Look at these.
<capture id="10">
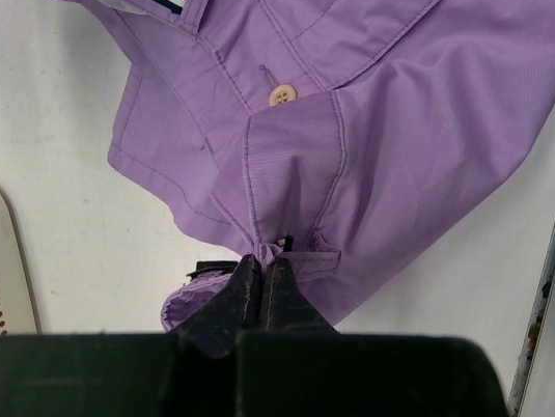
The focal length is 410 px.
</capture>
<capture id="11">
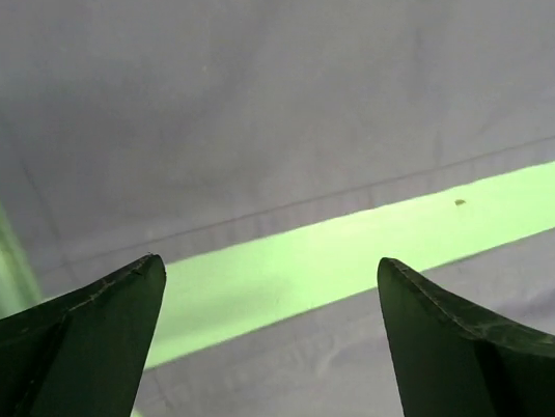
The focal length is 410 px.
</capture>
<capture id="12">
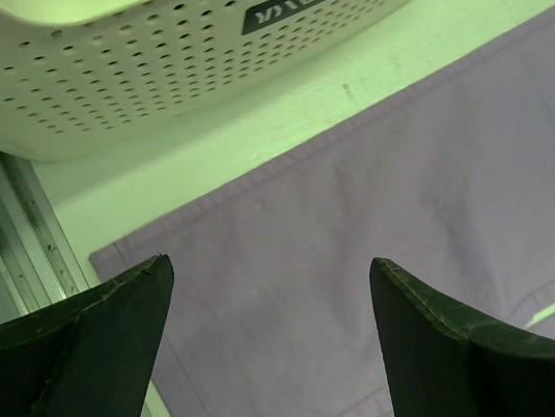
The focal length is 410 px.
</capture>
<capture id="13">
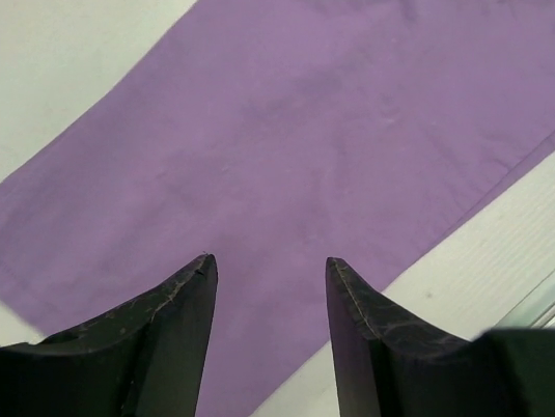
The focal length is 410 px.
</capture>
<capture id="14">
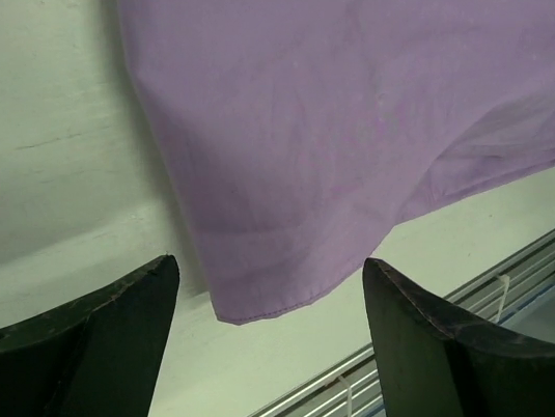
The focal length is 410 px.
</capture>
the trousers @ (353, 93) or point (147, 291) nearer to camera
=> Point (147, 291) is nearer.
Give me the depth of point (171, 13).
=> Looks like 14.5 centimeters.
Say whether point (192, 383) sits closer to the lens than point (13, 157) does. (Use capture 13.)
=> Yes
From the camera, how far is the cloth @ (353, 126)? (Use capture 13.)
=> It's 23.7 centimeters away.
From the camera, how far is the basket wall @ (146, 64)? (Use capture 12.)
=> The depth is 18.2 centimeters.
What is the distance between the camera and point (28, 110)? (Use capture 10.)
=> Close to 36.5 centimeters.
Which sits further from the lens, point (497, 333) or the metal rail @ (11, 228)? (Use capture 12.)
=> Farther: the metal rail @ (11, 228)
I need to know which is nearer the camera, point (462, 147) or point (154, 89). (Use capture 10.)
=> The nearer one is point (462, 147).
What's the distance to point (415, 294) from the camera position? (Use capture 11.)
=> Looks like 10.7 centimeters.
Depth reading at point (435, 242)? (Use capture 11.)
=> Depth: 25.7 centimeters.
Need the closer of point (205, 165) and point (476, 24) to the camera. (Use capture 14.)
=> Point (205, 165) is in front.
